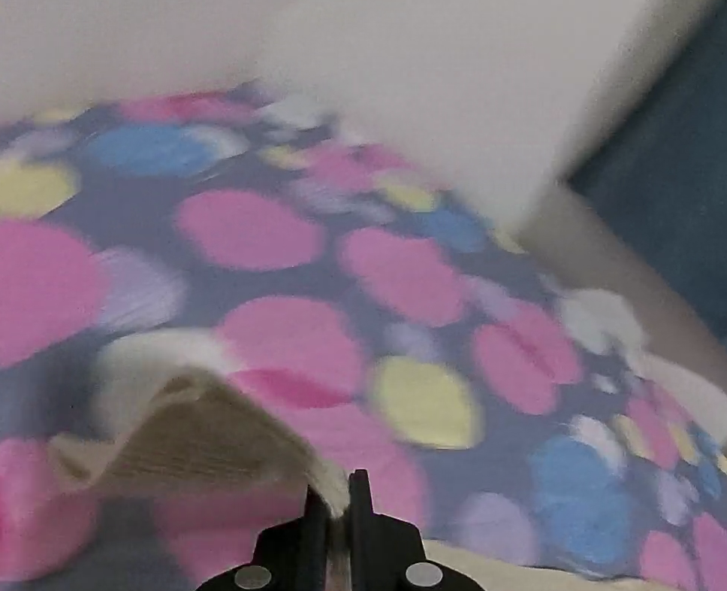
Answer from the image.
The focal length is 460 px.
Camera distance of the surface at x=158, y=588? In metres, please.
0.171 metres
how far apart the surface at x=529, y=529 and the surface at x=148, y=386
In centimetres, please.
30.5 centimetres
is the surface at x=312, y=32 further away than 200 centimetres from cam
no
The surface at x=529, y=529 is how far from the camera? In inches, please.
12.6 inches
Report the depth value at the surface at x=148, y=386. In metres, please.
0.254 metres
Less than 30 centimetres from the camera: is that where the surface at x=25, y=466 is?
yes
